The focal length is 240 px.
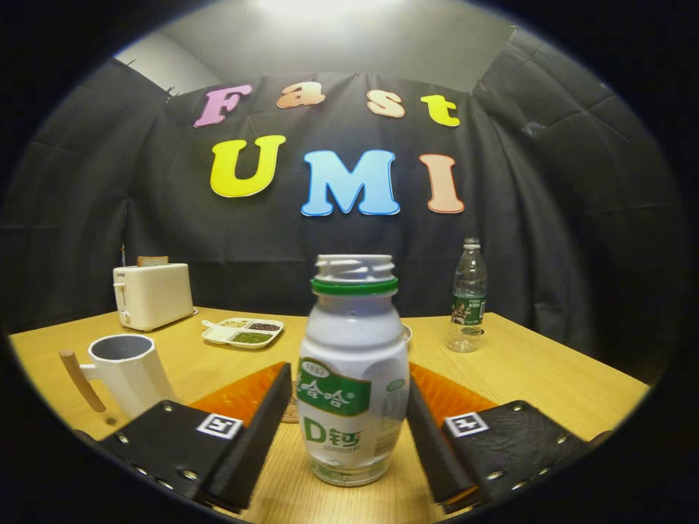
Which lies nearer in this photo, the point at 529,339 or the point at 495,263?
the point at 529,339

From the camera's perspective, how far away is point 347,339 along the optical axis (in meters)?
0.097

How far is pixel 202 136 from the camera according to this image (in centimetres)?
71.7

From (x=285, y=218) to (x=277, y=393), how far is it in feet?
2.265

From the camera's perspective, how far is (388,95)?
0.749m

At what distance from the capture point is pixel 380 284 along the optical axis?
0.103 meters

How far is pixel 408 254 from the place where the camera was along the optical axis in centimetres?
74.3

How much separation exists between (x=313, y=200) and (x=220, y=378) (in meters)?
0.629

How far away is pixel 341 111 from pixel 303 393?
970 mm

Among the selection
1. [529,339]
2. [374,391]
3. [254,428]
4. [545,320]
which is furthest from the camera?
[545,320]

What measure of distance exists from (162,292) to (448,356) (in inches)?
25.45

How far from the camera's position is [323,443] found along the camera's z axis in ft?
0.306

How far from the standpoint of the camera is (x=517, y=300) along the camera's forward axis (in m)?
0.729

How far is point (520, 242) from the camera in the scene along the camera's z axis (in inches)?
28.85

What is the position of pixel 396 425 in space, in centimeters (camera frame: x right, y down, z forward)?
(2.7, 10.4, 10.1)

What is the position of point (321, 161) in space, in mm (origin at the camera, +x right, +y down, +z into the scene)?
(-92, -389, 734)

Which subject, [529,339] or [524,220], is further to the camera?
[524,220]

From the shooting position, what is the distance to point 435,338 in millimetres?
446

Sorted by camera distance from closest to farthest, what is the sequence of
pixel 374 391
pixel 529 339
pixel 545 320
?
1. pixel 374 391
2. pixel 529 339
3. pixel 545 320

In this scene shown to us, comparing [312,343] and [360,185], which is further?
[360,185]

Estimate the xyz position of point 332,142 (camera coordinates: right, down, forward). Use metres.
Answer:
(-0.057, -0.480, 0.735)

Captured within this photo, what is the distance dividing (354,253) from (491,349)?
0.501 metres

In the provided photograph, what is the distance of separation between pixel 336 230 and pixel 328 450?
68.5cm
